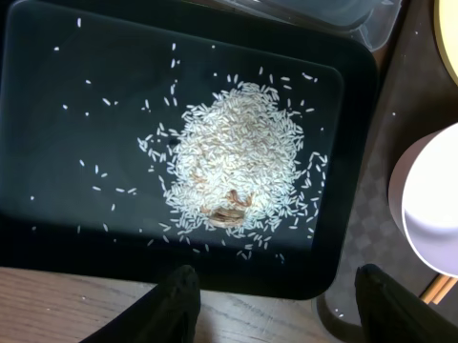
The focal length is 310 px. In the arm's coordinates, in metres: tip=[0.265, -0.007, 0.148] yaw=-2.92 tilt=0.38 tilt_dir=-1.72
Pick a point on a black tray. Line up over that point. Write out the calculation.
Black tray: at (116, 52)
Where the gripper would land: (247, 195)
Error right in the image ≈ -0.093 m
Error up in the image ≈ 0.105 m
Image right, in the arm's axes = (cos(yaw), sin(yaw)) = (cos(-2.92), sin(-2.92)) = (-0.976, -0.220)
Image up, in the arm's axes = (-sin(yaw), cos(yaw)) = (0.220, -0.976)
Move = error right × image right + error up × image up = -0.093 × (-0.976, -0.220) + 0.105 × (0.220, -0.976) = (0.114, -0.082) m
New position = tip + move = (0.265, -0.007) + (0.114, -0.082) = (0.379, -0.089) m
Distance to move = √(0.114² + (-0.082)²) = 0.140 m
Lined up already (within 0.02 m)? 0.140 ≥ 0.02, so no
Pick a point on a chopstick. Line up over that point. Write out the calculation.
Chopstick: at (435, 289)
Where the gripper would land: (247, 195)
Error right in the image ≈ 0.168 m
Error up in the image ≈ -0.088 m
Image right, in the arm's axes = (cos(yaw), sin(yaw)) = (cos(-2.92), sin(-2.92)) = (-0.976, -0.220)
Image up, in the arm's axes = (-sin(yaw), cos(yaw)) = (0.220, -0.976)
Move = error right × image right + error up × image up = 0.168 × (-0.976, -0.220) + (-0.088) × (0.220, -0.976) = (-0.183, 0.049) m
New position = tip + move = (0.265, -0.007) + (-0.183, 0.049) = (0.082, 0.042) m
Distance to move = √((-0.183)² + 0.049²) = 0.189 m
Lined up already (within 0.02 m)? 0.189 ≥ 0.02, so no
